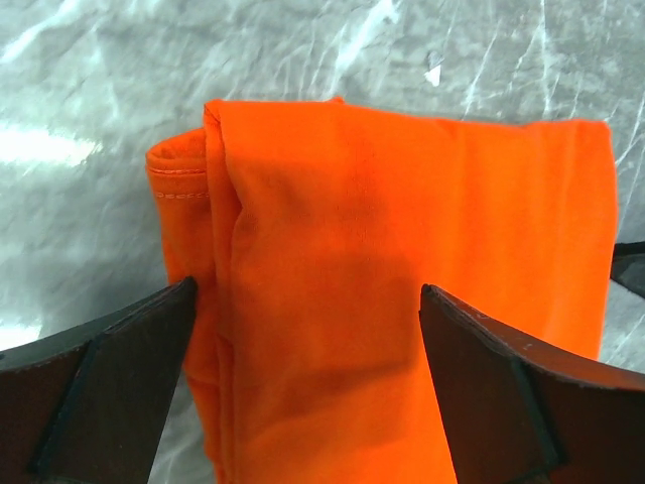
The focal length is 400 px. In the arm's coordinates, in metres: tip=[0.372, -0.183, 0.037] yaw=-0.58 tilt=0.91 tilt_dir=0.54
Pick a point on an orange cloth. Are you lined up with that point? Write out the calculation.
Orange cloth: at (309, 216)
Spot straight below the gripper: (305, 291)
Offset right in the picture ≈ -0.002 m
Offset up in the picture ≈ 0.029 m
Picture right, in the arm's axes = (cos(yaw), sin(yaw)) = (cos(-0.58), sin(-0.58)) = (0.836, -0.548)
Picture up, in the arm's axes = (-sin(yaw), cos(yaw)) = (0.548, 0.836)
Move = offset right × picture right + offset up × picture up = -0.002 × (0.836, -0.548) + 0.029 × (0.548, 0.836) = (0.014, 0.025) m
New position = tip + move = (0.372, -0.183) + (0.014, 0.025) = (0.386, -0.158) m
Distance to move = √(0.014² + 0.025²) = 0.029 m
Lined up (within 0.02 m)? 0.029 ≥ 0.02, so no
